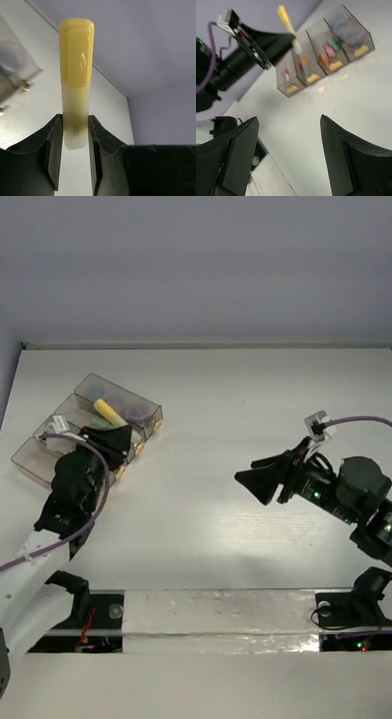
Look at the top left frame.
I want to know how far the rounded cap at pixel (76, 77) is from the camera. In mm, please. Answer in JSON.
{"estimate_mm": 118}
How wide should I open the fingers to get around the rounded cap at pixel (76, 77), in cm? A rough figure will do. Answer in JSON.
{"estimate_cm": 2}
